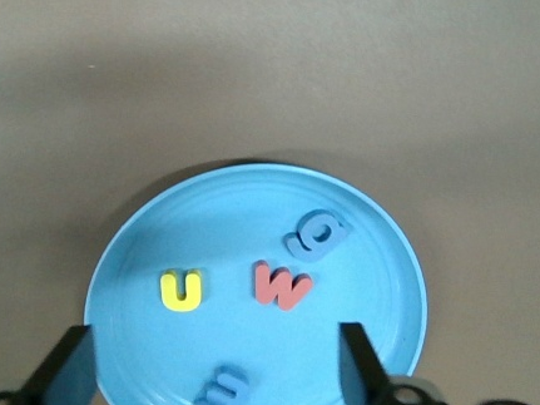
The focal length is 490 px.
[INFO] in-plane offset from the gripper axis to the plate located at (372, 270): 86mm to the right / 21mm down
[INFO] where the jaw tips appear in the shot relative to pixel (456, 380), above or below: above
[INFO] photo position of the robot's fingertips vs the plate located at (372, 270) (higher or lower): lower
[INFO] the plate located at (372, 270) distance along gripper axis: 124mm
